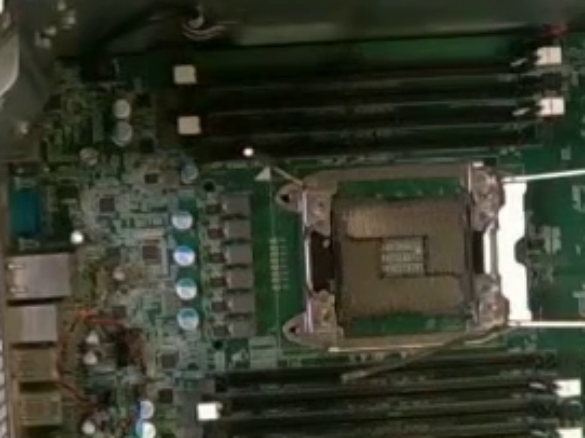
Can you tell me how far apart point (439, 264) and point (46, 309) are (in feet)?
0.547

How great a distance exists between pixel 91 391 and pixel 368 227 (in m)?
0.136

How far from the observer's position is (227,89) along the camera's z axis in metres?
0.359

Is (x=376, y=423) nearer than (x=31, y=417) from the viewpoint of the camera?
No

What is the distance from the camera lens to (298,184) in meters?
0.368

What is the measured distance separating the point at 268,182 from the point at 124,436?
12.4 cm

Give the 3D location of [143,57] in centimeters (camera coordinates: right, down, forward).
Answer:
(-6.3, -6.7, 35.8)

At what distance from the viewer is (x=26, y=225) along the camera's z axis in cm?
33.7

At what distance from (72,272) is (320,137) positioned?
119 mm

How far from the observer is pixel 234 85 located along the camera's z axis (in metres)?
0.360

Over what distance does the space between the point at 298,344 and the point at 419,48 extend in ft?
0.441

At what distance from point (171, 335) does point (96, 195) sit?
0.222 ft

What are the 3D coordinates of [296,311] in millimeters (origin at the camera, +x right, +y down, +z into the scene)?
(1, 40, 365)

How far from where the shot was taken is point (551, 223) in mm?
387

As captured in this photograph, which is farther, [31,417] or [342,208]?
[342,208]

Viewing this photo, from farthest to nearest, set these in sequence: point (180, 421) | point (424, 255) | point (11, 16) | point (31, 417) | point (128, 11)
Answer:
1. point (424, 255)
2. point (180, 421)
3. point (31, 417)
4. point (128, 11)
5. point (11, 16)

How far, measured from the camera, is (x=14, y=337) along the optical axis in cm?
31.6

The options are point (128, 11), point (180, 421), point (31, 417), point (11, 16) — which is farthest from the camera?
point (180, 421)

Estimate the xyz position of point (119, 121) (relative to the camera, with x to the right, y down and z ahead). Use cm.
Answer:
(-7.3, -4.1, 35.7)

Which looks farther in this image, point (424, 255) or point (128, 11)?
point (424, 255)

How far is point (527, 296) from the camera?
1.223 ft

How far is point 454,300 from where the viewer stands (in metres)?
0.375

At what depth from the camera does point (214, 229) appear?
361 mm
